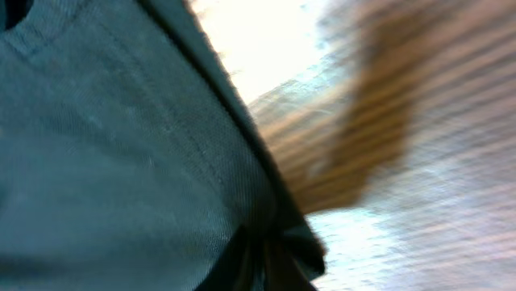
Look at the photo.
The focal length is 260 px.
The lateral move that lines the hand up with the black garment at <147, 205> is 0.047 m to the left.
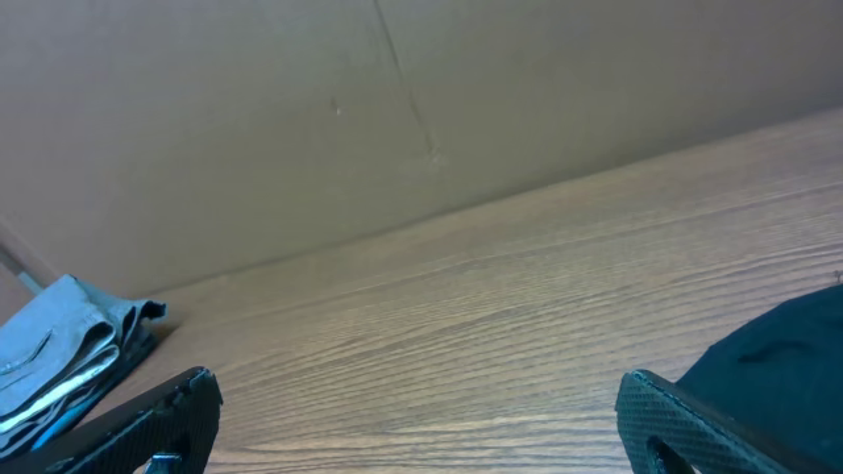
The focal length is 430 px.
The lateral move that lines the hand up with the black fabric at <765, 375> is 0.205 m to the right.
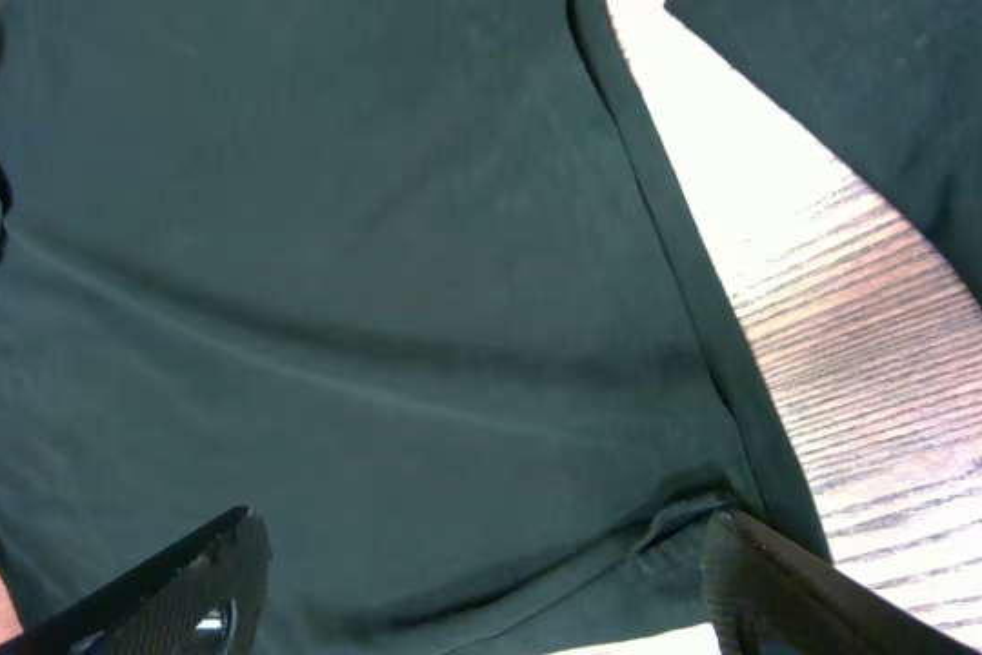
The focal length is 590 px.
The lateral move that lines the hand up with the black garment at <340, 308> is 0.070 m to the left.
